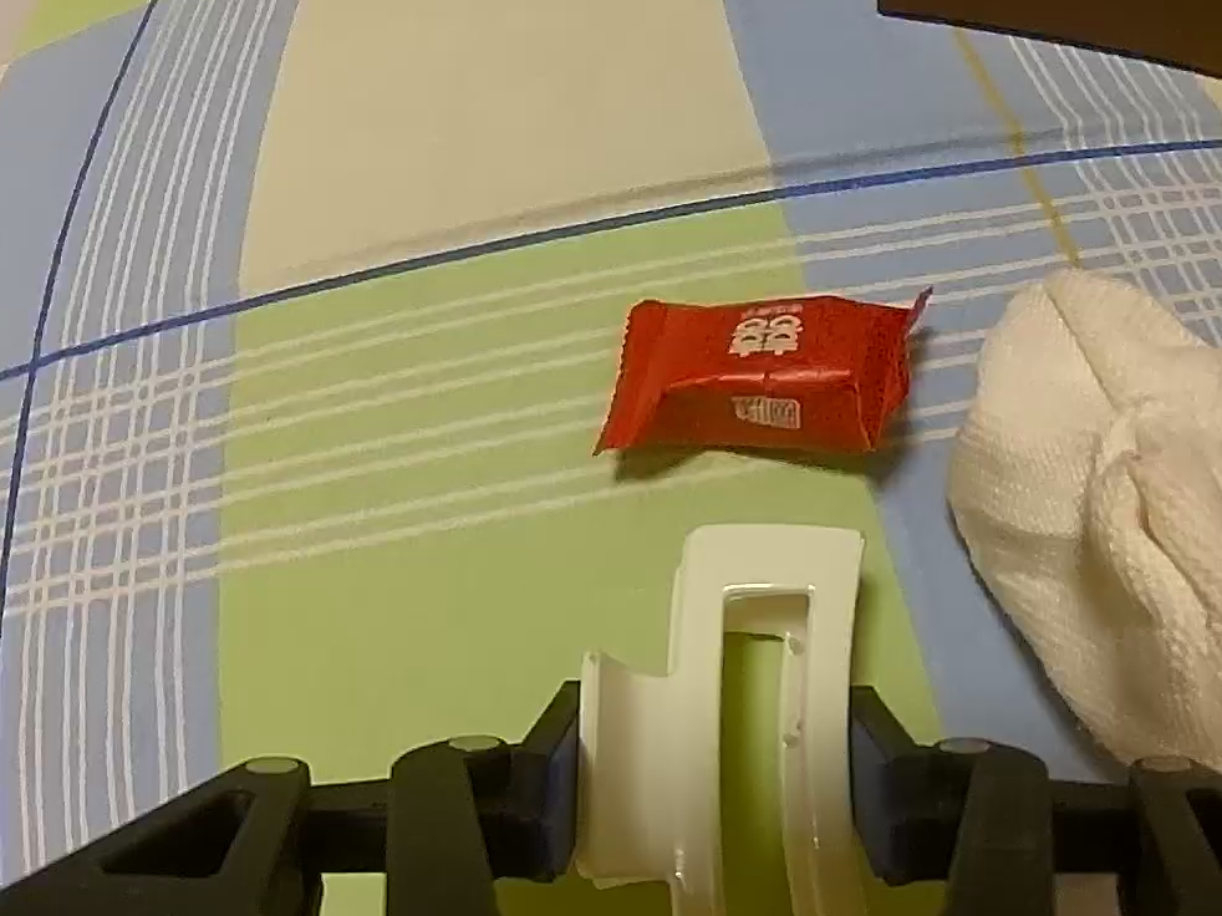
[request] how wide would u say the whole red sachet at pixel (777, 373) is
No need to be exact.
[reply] Approx. 30 millimeters.
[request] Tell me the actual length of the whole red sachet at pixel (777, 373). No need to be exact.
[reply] Approx. 60 millimeters.
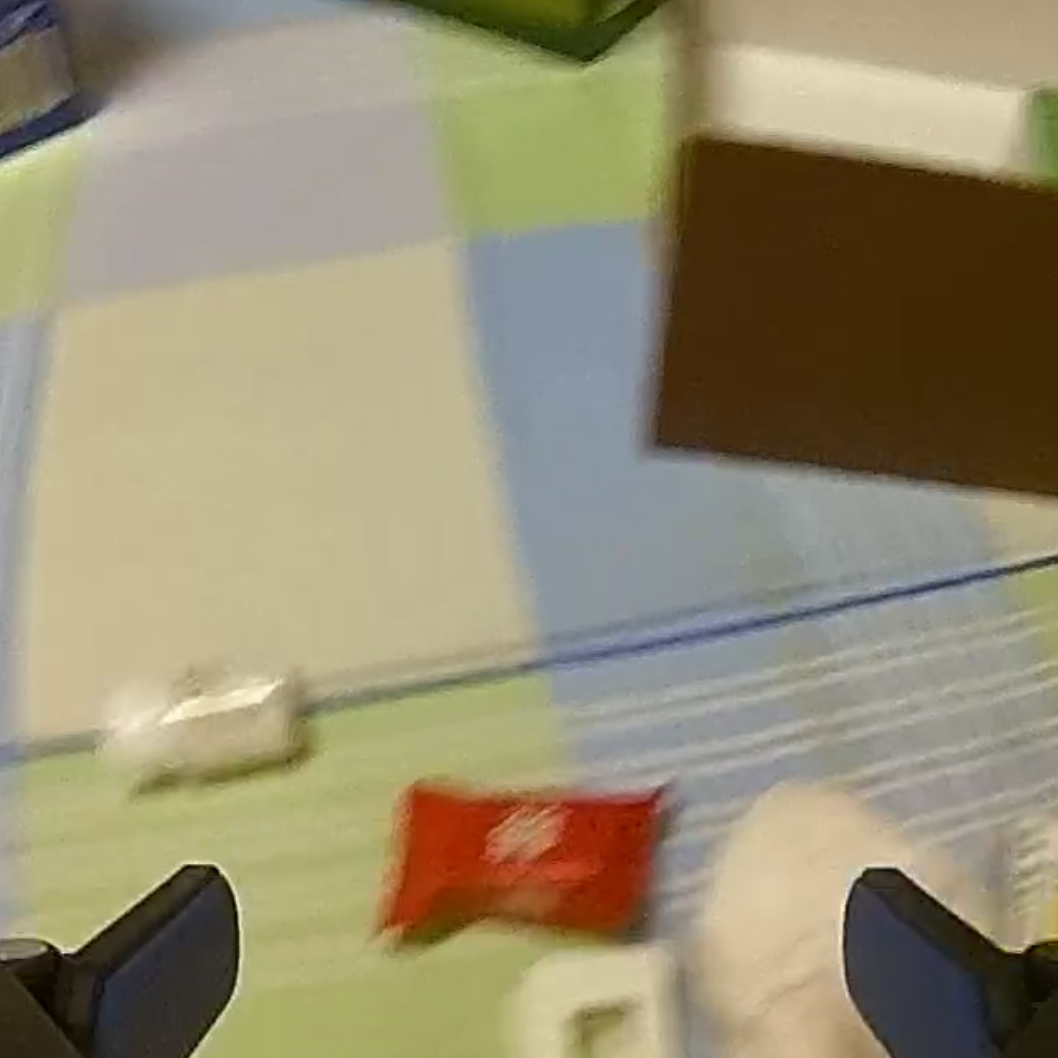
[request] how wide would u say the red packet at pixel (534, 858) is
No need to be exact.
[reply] Approx. 31 millimeters.
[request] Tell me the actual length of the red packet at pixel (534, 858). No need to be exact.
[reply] Approx. 62 millimeters.
